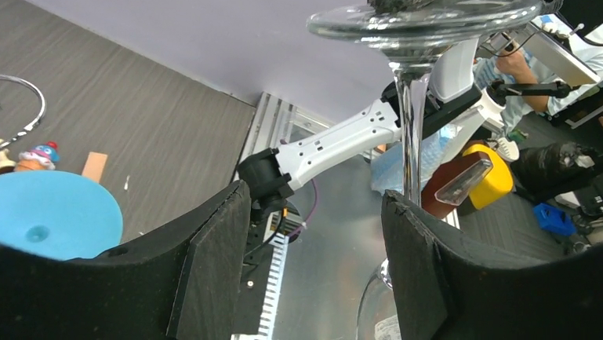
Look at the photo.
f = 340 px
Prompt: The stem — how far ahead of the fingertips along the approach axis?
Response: 0.7 centimetres

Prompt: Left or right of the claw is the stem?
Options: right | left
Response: right

